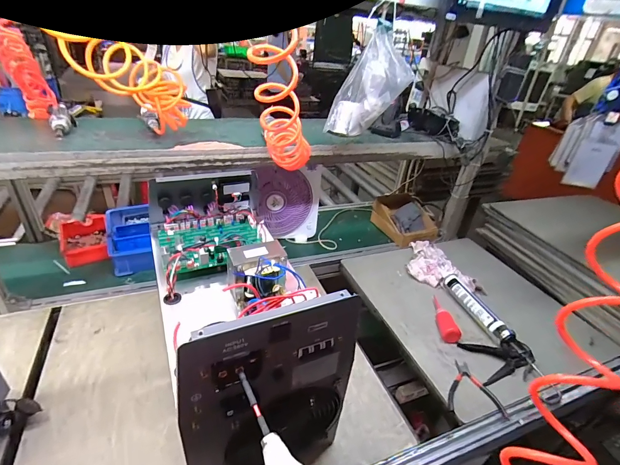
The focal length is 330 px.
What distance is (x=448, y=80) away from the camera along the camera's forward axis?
1.21 metres

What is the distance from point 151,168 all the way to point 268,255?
443 mm

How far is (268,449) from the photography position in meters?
0.32

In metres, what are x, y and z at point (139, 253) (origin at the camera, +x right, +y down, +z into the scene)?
(-0.511, 0.063, 0.983)

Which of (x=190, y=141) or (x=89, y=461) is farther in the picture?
(x=190, y=141)

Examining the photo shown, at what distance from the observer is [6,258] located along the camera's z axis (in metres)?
0.96

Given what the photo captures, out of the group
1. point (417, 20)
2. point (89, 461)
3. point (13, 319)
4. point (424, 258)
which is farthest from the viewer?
point (417, 20)

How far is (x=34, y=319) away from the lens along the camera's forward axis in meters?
0.82

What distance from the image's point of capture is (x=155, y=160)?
0.81 metres

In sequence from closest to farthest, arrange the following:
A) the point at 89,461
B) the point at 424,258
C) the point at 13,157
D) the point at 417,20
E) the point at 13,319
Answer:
the point at 89,461, the point at 13,157, the point at 13,319, the point at 424,258, the point at 417,20

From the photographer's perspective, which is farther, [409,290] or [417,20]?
[417,20]

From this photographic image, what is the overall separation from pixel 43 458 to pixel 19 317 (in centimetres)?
40.8

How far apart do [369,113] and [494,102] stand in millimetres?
484

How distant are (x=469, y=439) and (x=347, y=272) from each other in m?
0.57

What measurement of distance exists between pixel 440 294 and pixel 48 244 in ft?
4.14

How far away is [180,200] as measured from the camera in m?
0.74

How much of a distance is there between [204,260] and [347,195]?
1.23 meters

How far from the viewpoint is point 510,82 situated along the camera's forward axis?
100.3cm

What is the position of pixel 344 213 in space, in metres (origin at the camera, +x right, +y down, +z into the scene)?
(0.153, -0.085, 1.448)

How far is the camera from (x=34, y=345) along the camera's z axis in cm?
76.0

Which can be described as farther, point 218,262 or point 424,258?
point 424,258

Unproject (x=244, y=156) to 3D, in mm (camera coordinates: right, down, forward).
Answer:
(-177, -205, 884)

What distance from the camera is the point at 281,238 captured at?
1.20m
